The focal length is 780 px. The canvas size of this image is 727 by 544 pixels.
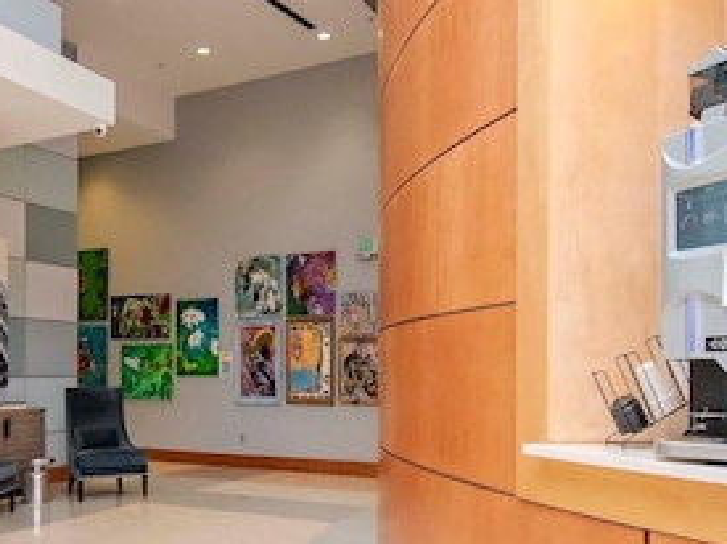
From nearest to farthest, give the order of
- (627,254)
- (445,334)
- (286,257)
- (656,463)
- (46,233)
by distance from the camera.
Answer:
(656,463) < (627,254) < (445,334) < (46,233) < (286,257)

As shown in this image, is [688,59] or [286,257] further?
[286,257]

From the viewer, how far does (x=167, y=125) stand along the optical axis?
11590mm

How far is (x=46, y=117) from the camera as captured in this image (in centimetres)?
615

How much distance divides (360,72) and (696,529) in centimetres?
913

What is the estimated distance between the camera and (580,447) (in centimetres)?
267

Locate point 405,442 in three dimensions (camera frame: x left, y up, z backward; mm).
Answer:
(-207, -907, -4041)

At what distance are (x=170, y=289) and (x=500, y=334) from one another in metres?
9.02

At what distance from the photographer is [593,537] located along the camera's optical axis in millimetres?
2501

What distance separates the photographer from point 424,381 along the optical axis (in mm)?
3758

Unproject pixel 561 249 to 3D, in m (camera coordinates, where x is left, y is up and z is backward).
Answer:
(-0.68, 0.06, -2.89)

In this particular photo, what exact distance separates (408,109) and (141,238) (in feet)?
27.3

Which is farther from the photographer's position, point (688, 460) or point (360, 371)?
point (360, 371)

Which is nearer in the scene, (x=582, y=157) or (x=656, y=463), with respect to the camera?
(x=656, y=463)

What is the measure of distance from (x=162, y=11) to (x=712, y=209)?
8.12m

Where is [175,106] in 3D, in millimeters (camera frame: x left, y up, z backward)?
(2862, 2409, -11778)

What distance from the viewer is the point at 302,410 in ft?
34.0

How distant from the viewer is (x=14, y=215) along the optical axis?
27.2ft

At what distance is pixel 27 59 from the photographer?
5.52m

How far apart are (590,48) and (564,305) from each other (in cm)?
92

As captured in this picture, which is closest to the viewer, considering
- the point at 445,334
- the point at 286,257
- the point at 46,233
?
the point at 445,334

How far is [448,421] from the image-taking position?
345 cm

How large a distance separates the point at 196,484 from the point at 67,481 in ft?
5.12
